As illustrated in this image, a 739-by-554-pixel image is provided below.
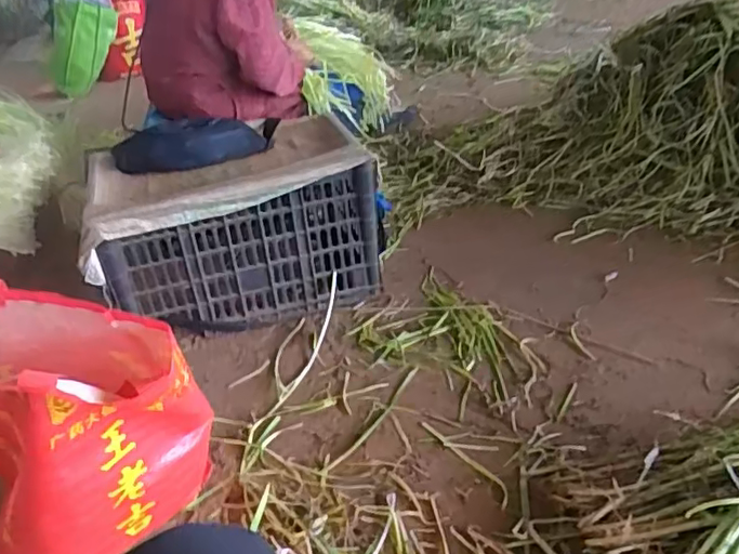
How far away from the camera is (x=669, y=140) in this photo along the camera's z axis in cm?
163.0

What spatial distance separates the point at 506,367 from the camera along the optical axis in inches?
43.99

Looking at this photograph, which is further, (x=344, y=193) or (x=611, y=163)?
(x=611, y=163)

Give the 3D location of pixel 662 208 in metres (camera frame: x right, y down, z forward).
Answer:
(0.689, -0.162, 1.551)

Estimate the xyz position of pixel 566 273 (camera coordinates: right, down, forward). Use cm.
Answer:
(41.5, -0.8, 138.4)

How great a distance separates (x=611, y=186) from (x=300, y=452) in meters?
1.104

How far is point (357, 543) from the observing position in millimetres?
832

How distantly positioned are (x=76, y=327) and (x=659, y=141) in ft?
4.796

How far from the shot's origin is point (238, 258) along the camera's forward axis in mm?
1181

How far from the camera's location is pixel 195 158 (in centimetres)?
124.6

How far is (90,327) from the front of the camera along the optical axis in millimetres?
718

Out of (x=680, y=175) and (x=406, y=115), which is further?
(x=406, y=115)

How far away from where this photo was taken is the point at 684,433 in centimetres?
90.4

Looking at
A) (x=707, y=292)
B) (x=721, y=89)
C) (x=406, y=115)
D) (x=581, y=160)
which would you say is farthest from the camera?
(x=406, y=115)

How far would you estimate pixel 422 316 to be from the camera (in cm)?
124.7

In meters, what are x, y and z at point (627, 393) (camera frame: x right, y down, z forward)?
(0.413, 0.187, 1.056)

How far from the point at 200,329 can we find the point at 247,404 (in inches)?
8.30

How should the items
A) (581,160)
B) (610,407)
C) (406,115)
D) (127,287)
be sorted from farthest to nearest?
(406,115) > (581,160) > (127,287) > (610,407)

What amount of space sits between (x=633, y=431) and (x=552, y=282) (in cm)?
45.8

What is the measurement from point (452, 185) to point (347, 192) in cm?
60.9

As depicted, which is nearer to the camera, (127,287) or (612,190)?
(127,287)

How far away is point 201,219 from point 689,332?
879mm

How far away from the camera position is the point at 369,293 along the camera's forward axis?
51.02 inches
